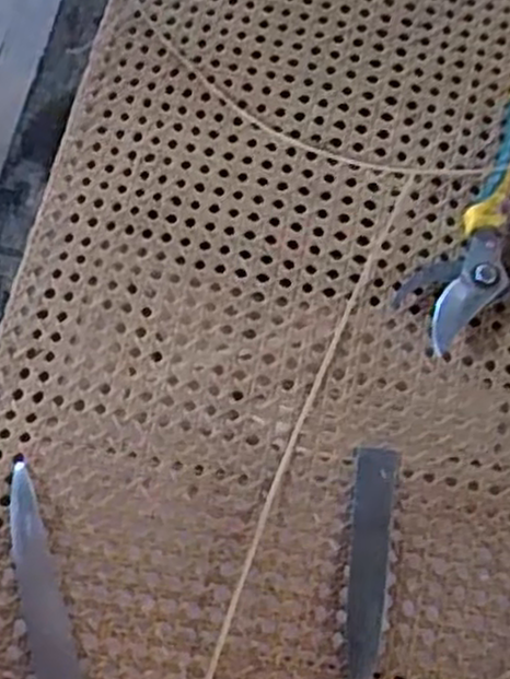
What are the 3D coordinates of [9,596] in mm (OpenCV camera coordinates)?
(-132, 138, 458)

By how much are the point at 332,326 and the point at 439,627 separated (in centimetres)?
18.3

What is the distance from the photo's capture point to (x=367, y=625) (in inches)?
17.67

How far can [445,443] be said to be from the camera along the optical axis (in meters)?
0.485

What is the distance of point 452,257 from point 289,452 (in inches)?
6.13

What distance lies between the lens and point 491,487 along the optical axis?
0.476 metres

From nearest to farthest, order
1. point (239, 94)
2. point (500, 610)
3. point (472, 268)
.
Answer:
point (500, 610)
point (472, 268)
point (239, 94)

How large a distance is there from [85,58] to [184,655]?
14.88 inches

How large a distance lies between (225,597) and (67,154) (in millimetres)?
290

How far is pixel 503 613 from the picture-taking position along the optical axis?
0.450 m

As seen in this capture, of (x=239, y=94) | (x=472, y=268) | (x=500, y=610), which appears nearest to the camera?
(x=500, y=610)

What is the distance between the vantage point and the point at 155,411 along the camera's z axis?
0.494 metres

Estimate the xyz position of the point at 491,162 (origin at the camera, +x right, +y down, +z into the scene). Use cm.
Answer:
(14.9, -11.1, 54.4)

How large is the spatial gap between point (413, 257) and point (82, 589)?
27.3cm

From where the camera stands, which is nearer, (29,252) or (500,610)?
(500,610)

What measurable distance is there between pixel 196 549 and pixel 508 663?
0.179 meters

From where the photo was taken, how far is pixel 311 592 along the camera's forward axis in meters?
0.457

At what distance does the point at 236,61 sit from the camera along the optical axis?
576 millimetres

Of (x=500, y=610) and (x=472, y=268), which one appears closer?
(x=500, y=610)

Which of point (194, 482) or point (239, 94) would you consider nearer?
point (194, 482)

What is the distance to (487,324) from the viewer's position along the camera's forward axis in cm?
50.7

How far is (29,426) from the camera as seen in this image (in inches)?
19.38

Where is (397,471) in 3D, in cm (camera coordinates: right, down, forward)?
(8.1, 7.5, 47.8)
